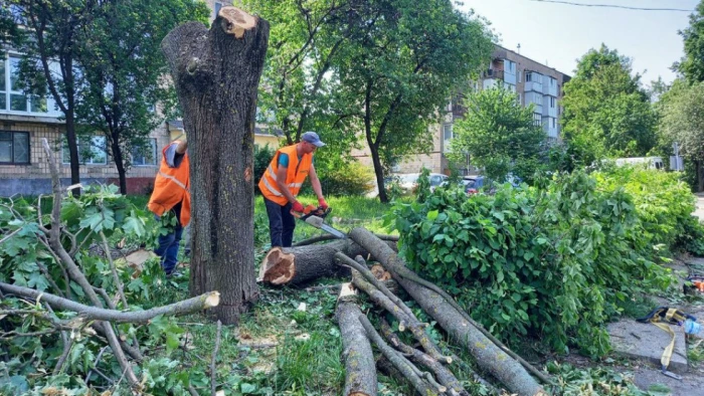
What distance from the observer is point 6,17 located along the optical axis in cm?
1319

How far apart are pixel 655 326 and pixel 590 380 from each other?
1.89 m

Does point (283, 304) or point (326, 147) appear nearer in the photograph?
point (283, 304)

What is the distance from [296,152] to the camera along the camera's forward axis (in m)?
6.02

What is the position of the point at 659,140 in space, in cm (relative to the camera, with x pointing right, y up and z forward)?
(2259, 425, 3703)

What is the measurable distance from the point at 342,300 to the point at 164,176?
2310mm

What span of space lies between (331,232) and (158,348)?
2.82 meters

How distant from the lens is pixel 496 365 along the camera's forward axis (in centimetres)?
354

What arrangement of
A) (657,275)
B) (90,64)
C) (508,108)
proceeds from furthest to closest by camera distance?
1. (508,108)
2. (90,64)
3. (657,275)

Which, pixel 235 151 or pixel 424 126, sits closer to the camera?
pixel 235 151

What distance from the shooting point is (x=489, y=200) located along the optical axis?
4.52 m

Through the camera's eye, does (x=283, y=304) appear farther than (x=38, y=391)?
Yes

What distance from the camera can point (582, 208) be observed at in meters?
4.34

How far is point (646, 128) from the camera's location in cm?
3778

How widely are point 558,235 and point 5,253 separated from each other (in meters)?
4.03

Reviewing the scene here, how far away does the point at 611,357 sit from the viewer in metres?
4.43

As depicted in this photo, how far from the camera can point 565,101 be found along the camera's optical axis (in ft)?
148

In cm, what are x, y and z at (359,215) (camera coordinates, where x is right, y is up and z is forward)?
(19, -45, 1280)

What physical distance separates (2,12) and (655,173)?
53.1 ft

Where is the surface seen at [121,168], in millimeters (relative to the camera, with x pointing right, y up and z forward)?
(-7165, 921, 15633)

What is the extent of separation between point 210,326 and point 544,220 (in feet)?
9.56

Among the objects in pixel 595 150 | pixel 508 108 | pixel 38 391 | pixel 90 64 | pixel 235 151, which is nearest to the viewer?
pixel 38 391

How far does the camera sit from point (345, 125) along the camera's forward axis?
55.5 feet
